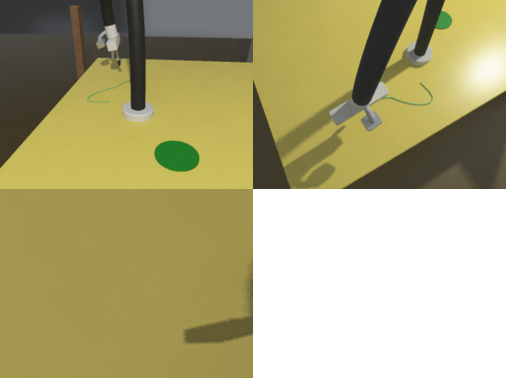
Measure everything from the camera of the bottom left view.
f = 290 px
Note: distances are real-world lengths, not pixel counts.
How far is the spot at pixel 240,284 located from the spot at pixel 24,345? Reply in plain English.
The distance from the spot at pixel 240,284 to the spot at pixel 24,345 is 106 mm.

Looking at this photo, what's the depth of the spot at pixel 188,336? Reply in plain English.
The spot at pixel 188,336 sits 137 mm from the camera.

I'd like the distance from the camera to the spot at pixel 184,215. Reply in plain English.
The camera is separated from the spot at pixel 184,215 by 120 mm.

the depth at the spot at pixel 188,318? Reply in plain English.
Along the camera's viewing axis, the spot at pixel 188,318 is 134 mm out.

